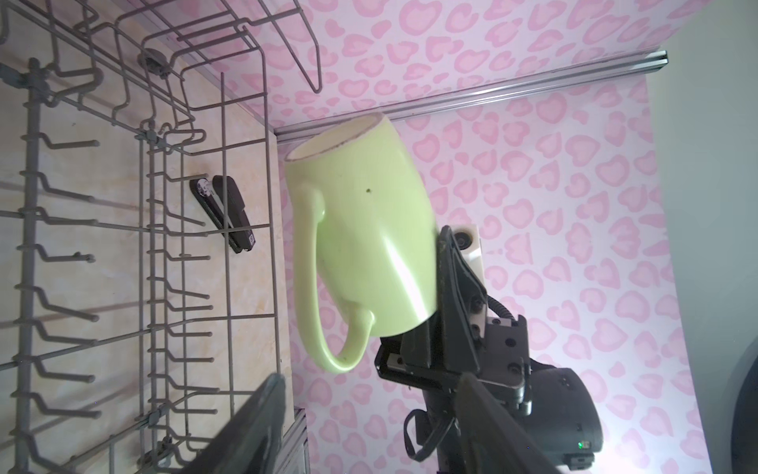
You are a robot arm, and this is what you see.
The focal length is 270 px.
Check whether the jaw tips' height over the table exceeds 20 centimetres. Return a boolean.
true
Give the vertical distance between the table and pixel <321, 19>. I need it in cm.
23.2 centimetres
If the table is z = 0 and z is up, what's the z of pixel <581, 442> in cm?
44.8 centimetres
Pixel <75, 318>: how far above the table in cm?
0.0 centimetres
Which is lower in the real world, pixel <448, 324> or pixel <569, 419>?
pixel <448, 324>
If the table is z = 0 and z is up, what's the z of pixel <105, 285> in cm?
0.0 centimetres
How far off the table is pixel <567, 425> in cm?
44.0 centimetres
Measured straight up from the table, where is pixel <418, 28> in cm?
39.5 centimetres
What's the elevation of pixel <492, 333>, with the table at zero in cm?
39.2 centimetres
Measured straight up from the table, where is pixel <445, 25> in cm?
44.4 centimetres
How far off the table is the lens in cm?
34.5 centimetres
